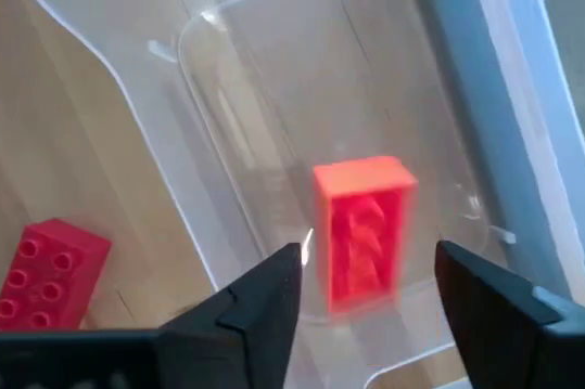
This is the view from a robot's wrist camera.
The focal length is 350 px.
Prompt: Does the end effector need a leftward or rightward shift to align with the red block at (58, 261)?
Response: Left.

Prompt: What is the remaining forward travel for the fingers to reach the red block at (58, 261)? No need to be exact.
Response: Around 0.05 metres.

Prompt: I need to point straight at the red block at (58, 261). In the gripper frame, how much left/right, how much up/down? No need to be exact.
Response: 0.14 metres to the left; 0.03 metres down.

